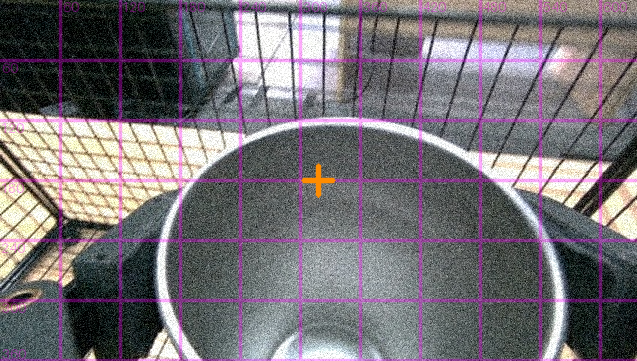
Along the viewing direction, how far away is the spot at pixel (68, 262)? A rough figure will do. 0.23 m
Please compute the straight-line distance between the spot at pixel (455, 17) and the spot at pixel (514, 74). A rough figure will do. 2.07 m
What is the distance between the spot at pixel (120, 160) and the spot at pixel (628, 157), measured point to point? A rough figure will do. 0.36 m
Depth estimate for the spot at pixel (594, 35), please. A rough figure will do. 1.23 m
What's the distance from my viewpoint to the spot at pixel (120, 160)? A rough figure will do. 0.31 m
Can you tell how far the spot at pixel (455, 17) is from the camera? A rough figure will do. 0.11 m
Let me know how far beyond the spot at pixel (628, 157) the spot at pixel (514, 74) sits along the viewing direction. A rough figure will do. 1.69 m
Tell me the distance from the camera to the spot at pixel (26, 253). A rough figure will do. 0.23 m
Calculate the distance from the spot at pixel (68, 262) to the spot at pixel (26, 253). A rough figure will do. 0.04 m
